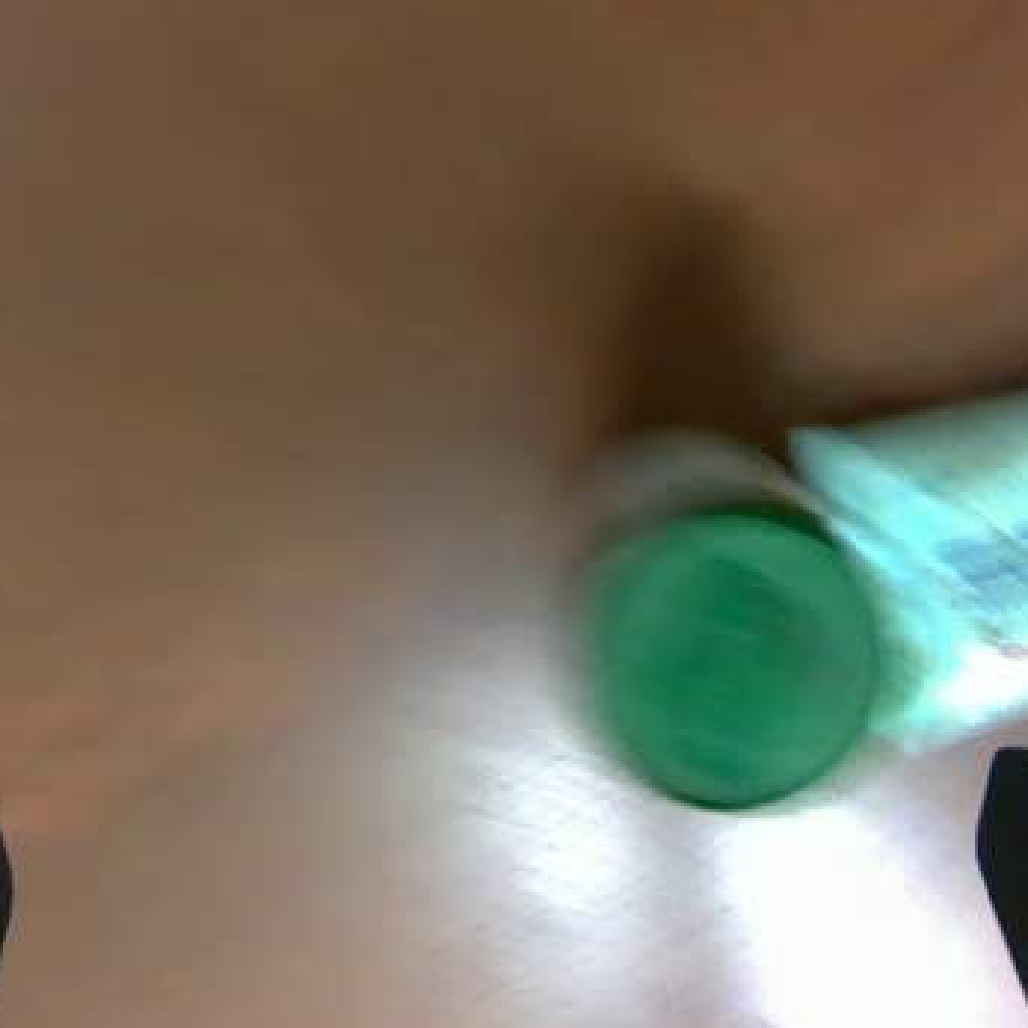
Jaw opening for the green cap? Give it in metres. 0.055 m
distance from camera to the green cap? Give it in metres. 0.191 m
